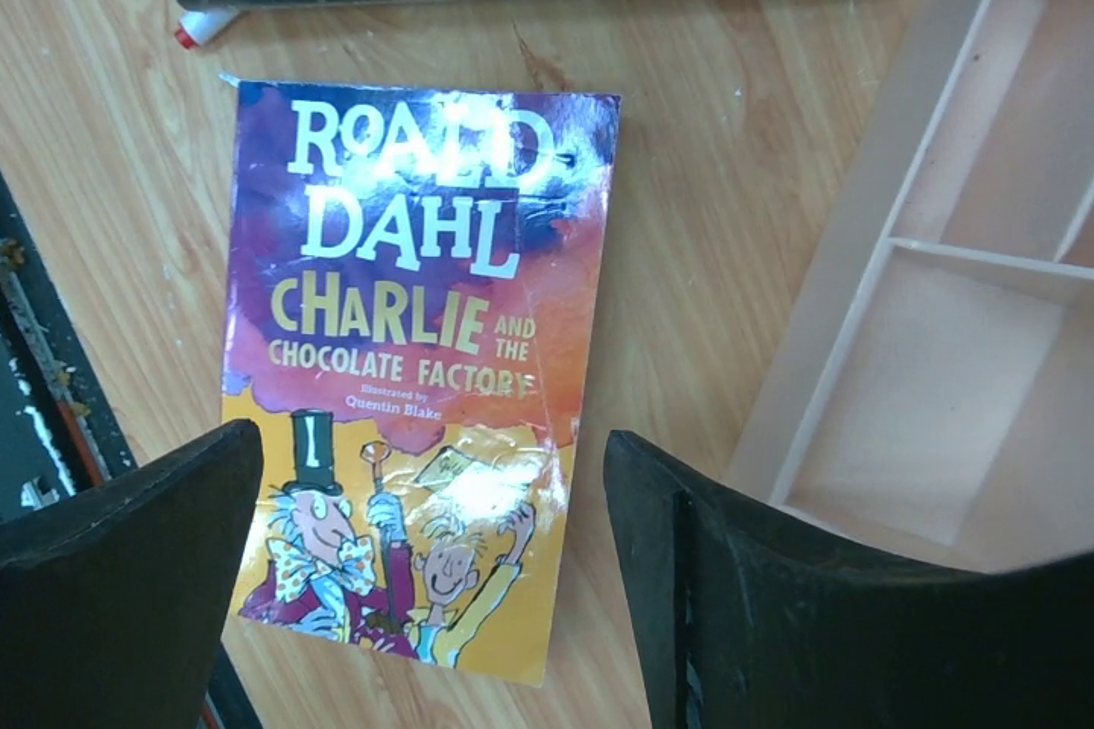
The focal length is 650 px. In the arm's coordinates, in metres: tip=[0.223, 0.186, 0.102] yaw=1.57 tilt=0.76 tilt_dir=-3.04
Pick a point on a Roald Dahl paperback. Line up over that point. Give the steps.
Roald Dahl paperback: pixel (411, 350)
Spot straight below the gripper: (461, 388)
Error right in the picture ≈ -0.017 m
Error up in the picture ≈ 0.013 m
Picture right, in the arm's axes = (cos(yaw), sin(yaw)) = (cos(1.57), sin(1.57)) = (0.001, 1.000)
Picture up, in the arm's axes = (-sin(yaw), cos(yaw)) = (-1.000, 0.001)
Move = error right * picture right + error up * picture up = -0.017 * (0.001, 1.000) + 0.013 * (-1.000, 0.001) = (-0.013, -0.017) m
New position = tip + move = (0.223, 0.186) + (-0.013, -0.017) = (0.210, 0.169) m
Distance to move = sqrt((-0.013)^2 + (-0.017)^2) = 0.021 m
Lined up already (within 0.02 m)? 0.021 >= 0.02, so no
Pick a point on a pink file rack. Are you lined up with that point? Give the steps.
Pink file rack: pixel (944, 319)
Spot straight below the gripper: (461, 388)
Error right in the picture ≈ 0.142 m
Error up in the picture ≈ 0.024 m
Picture right, in the arm's axes = (cos(yaw), sin(yaw)) = (cos(1.57), sin(1.57)) = (0.001, 1.000)
Picture up, in the arm's axes = (-sin(yaw), cos(yaw)) = (-1.000, 0.001)
Move = error right * picture right + error up * picture up = 0.142 * (0.001, 1.000) + 0.024 * (-1.000, 0.001) = (-0.024, 0.142) m
New position = tip + move = (0.223, 0.186) + (-0.024, 0.142) = (0.199, 0.328) m
Distance to move = sqrt((-0.024)^2 + 0.142^2) = 0.144 m
Lined up (within 0.02 m)? 0.144 >= 0.02, so no
